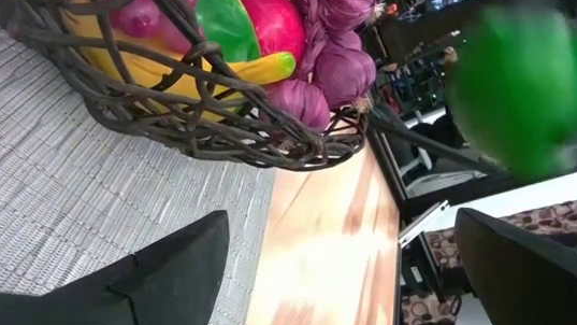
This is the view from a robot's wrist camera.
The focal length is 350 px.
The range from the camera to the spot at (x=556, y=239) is 2702 mm.
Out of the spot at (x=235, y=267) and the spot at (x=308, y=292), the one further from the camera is the spot at (x=308, y=292).
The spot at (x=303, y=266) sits 340 mm from the camera.
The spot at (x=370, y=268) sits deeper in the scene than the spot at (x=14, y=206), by 350 mm.
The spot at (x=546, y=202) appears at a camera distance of 3154 mm.
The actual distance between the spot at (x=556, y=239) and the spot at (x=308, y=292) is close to 3263 mm.
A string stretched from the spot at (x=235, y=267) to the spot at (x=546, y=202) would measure 3846 mm.
